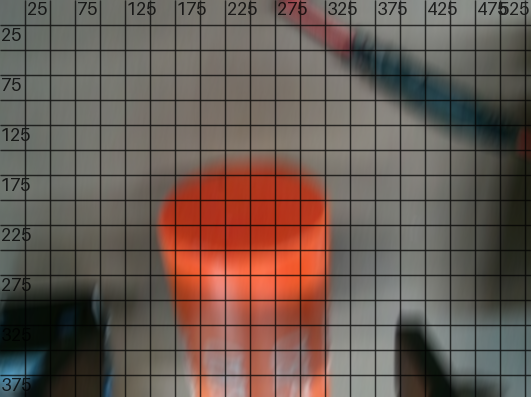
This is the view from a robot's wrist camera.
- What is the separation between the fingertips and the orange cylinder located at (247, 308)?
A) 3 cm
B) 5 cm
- B
